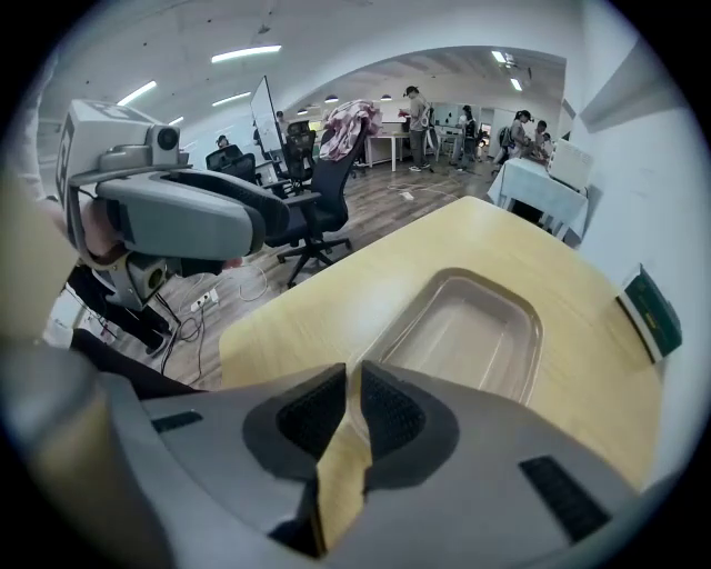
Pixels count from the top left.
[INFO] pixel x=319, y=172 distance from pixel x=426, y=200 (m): 1.55
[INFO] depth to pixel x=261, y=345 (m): 0.18
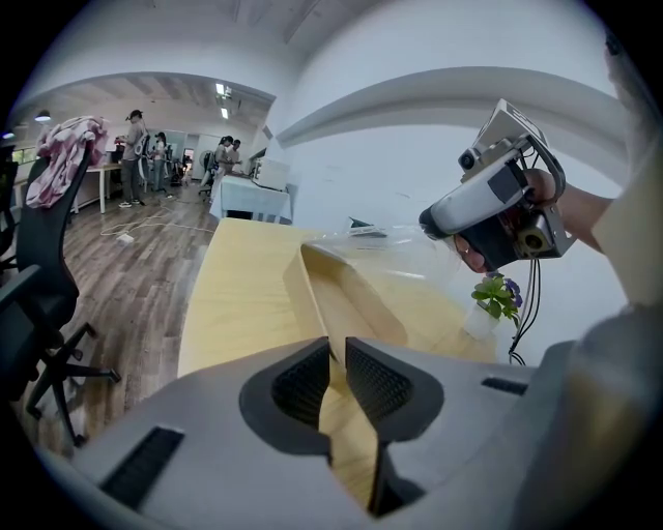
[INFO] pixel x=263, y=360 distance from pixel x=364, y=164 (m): 0.93
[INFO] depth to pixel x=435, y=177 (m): 0.48
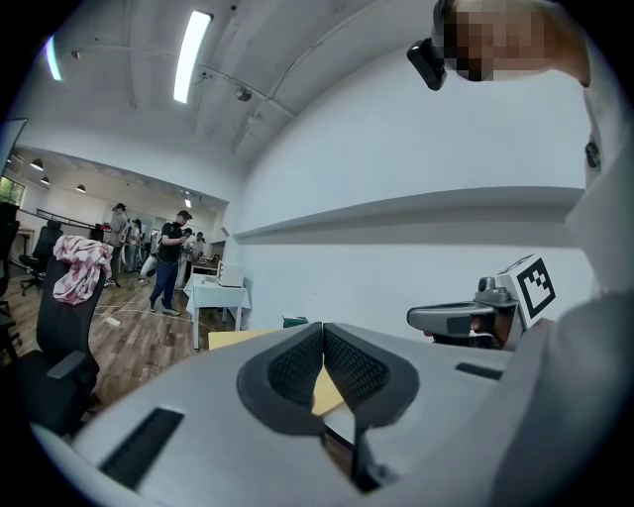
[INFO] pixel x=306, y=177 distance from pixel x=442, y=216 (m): 0.89
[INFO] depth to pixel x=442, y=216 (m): 0.52
